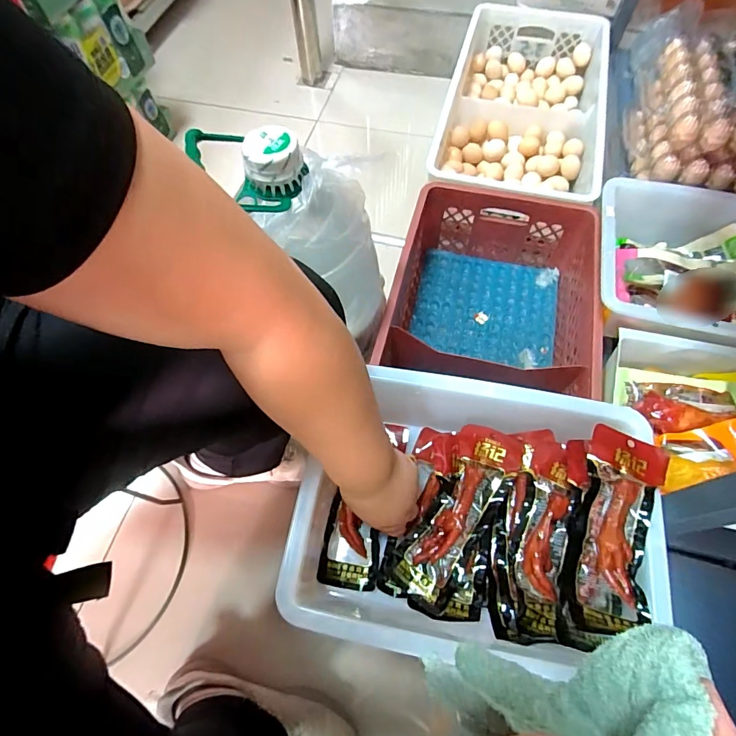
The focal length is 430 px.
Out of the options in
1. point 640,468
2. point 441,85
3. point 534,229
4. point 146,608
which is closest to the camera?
point 640,468

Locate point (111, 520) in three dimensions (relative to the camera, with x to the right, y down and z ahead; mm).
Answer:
(-495, 294, 832)

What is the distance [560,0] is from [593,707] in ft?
4.916

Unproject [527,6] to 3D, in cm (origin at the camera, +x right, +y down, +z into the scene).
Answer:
(42.0, -95.4, 113.6)

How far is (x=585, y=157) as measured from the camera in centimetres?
92.1

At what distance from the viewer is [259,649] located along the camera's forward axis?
650 millimetres

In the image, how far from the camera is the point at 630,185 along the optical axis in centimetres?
74.2

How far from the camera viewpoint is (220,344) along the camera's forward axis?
254 mm

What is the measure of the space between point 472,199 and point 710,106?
15.44 inches

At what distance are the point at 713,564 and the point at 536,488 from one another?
32.2 centimetres

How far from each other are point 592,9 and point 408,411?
123.6cm

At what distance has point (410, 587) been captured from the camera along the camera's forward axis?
18.29 inches

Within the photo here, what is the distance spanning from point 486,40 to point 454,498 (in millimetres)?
1277

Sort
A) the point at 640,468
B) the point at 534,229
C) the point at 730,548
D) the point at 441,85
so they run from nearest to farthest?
the point at 640,468 → the point at 730,548 → the point at 534,229 → the point at 441,85

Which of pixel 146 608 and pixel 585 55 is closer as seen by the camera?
pixel 146 608

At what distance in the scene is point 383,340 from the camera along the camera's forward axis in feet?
2.317

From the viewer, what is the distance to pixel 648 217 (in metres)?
0.778

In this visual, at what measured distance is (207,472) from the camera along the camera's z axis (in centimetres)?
67.8

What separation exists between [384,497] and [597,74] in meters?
1.282

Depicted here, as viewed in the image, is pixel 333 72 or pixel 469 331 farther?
pixel 333 72

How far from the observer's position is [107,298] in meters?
0.194

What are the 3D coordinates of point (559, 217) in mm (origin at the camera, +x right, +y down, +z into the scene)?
(358, -281, 804)

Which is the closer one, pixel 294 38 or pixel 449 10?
pixel 449 10
